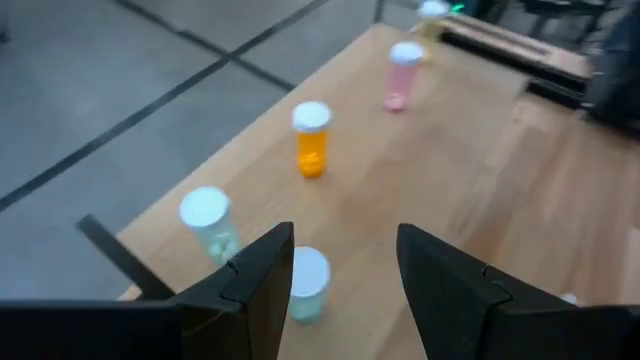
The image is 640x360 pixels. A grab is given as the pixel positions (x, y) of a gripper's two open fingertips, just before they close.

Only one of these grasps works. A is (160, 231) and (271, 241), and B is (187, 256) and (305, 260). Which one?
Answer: A

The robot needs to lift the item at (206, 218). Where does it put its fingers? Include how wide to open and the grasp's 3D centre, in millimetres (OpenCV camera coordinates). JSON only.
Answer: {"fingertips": [[179, 250], [252, 213]], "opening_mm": 49, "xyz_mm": [-66, 31, 205]}

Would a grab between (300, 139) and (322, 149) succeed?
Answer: No

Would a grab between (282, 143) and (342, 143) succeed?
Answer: Yes

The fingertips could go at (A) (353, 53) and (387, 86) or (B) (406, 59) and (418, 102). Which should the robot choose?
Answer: B

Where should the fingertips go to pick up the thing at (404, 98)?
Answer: [[379, 63], [416, 98]]

